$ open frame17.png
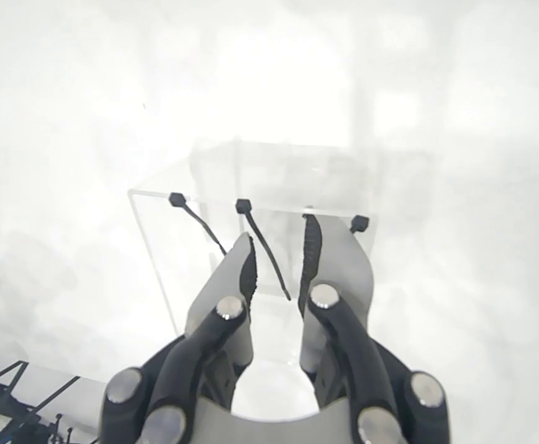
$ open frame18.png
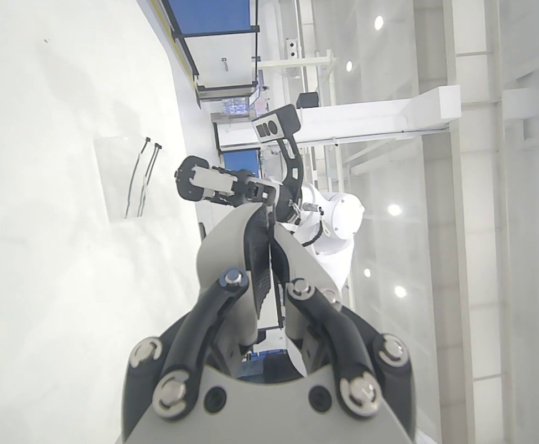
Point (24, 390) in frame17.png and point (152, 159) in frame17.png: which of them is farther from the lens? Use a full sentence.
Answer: Comparing how far point (24, 390) in frame17.png and point (152, 159) in frame17.png are from the camera, the farther is point (24, 390) in frame17.png.
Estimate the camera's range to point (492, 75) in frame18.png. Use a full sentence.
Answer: Point (492, 75) in frame18.png has a depth from the camera of 336.7 cm.
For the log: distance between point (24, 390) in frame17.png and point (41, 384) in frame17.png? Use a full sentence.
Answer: From point (24, 390) in frame17.png to point (41, 384) in frame17.png it is 44.7 cm.
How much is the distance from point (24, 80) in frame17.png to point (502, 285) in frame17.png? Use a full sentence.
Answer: The vector from point (24, 80) in frame17.png to point (502, 285) in frame17.png has a length of 25.8 cm.
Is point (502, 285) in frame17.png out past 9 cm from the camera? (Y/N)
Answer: Y.
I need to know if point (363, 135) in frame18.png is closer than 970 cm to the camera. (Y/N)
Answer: Y.
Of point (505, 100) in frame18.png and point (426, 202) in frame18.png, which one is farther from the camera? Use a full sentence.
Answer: Between point (426, 202) in frame18.png and point (505, 100) in frame18.png, the object deeper in the scene is point (426, 202) in frame18.png.
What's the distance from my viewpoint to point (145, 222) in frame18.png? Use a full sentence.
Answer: The photo places point (145, 222) in frame18.png at a depth of 38.6 cm.
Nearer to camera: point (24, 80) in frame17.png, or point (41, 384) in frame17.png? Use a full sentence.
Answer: In the depth comparison of point (24, 80) in frame17.png and point (41, 384) in frame17.png, the closer one is point (24, 80) in frame17.png.
